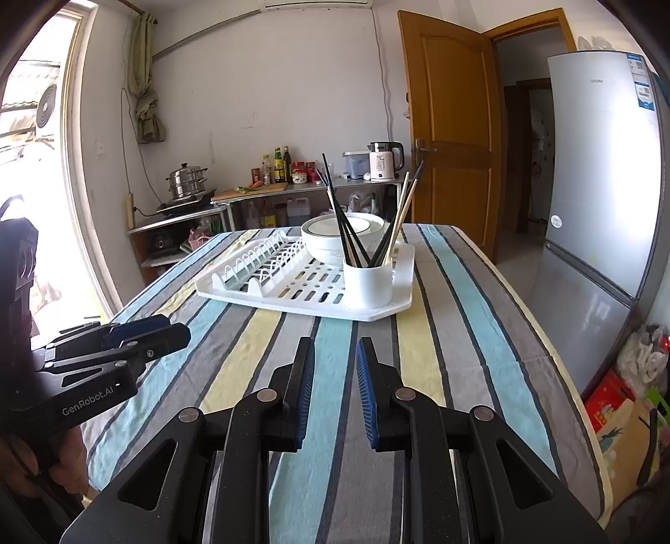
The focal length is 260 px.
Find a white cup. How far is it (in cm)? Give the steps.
Location: (368, 288)
Opposite edges: (344, 286), (392, 286)
Apparent size = 392 - 344 = 48 px
Actual size ≈ 6.5 cm
Distance = focal length × actual size / apparent size = 260 × 6.5 / 48 = 35.2 cm
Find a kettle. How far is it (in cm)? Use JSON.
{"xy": [382, 159], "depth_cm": 133.4}
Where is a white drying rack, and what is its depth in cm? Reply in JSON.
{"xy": [282, 278], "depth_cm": 45.6}
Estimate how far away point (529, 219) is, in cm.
259.8
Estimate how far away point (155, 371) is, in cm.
26.7
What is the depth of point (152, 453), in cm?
4.6
